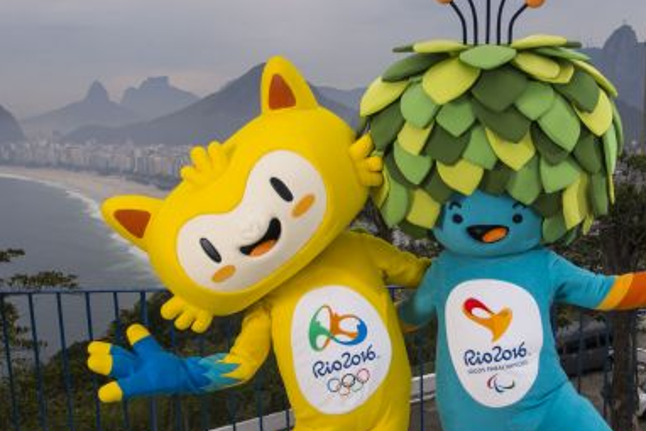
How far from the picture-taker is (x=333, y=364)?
9.03ft

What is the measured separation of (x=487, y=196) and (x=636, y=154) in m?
10.9

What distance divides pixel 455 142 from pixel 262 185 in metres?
0.64

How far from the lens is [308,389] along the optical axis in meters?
2.79

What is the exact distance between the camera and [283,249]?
2.68 m

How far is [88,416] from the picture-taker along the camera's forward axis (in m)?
20.1

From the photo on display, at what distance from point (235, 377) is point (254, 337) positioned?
159 millimetres

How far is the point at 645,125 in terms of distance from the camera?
13385mm

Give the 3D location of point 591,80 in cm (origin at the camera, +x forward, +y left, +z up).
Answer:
(268, -90, 46)

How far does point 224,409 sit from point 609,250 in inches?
575

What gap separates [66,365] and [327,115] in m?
2.46

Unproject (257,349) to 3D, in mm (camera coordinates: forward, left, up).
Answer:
(2916, 236, -487)

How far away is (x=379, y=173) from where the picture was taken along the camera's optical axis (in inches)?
111

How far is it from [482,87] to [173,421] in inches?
836

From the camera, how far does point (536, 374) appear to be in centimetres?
266

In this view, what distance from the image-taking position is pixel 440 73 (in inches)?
104

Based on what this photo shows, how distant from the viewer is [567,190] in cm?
264

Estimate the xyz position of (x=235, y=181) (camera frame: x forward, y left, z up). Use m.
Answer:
(2.67, 0.28, 0.11)
